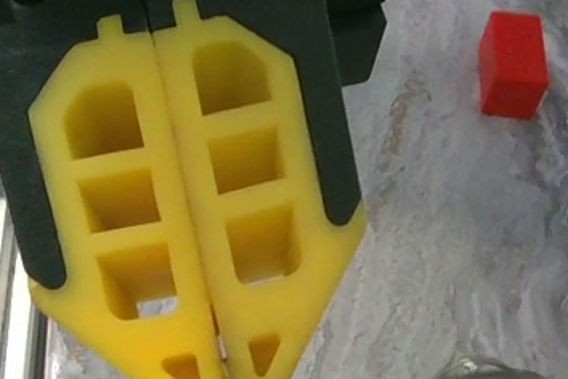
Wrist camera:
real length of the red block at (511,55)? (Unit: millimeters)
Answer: 63mm
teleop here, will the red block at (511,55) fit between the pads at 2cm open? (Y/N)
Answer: N
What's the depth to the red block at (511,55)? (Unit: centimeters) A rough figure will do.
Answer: 35cm
